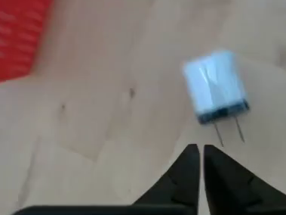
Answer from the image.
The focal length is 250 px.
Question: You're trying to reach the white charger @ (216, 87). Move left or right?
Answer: right

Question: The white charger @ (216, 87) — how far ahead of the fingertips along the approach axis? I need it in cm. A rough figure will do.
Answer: 3

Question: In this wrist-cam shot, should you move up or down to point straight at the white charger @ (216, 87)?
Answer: up

